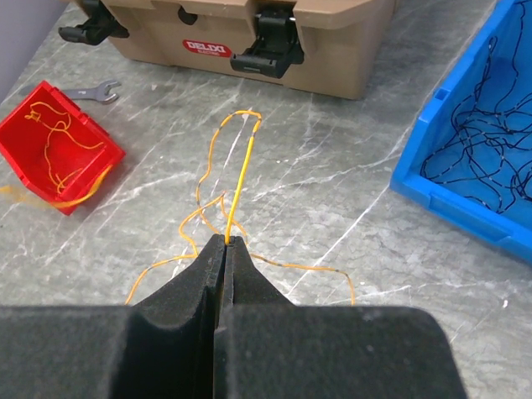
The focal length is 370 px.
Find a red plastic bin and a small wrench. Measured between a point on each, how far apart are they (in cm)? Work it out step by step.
Red plastic bin: at (59, 150), depth ≈ 59.3 cm
Small wrench: at (99, 94), depth ≈ 61.3 cm
Offset in the image plane ≈ 11.3 cm
Depth offset = 61.3 - 59.3 = 2.0 cm
Total distance = sqrt(offset in the image plane^2 + depth offset^2) = sqrt(11.3^2 + 2.0^2) = 11.5 cm
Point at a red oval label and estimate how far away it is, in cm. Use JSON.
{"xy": [206, 48], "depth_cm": 49.2}
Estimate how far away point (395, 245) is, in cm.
39.1
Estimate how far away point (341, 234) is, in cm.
41.3
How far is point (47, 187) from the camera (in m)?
0.534
